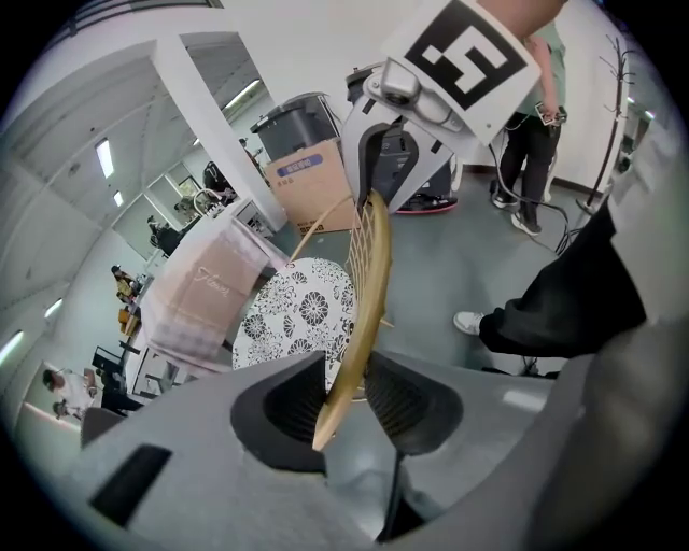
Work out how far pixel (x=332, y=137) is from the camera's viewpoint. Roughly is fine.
Around 111 cm.

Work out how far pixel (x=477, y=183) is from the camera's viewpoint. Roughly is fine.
Around 120 cm.

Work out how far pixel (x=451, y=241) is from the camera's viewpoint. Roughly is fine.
Around 95 cm.

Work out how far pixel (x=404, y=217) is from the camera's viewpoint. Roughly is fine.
Around 122 cm.

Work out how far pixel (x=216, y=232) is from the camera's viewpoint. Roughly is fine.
Around 56 cm.

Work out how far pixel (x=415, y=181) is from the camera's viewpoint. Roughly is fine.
Around 14 cm.

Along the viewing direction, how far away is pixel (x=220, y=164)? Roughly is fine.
Around 112 cm.

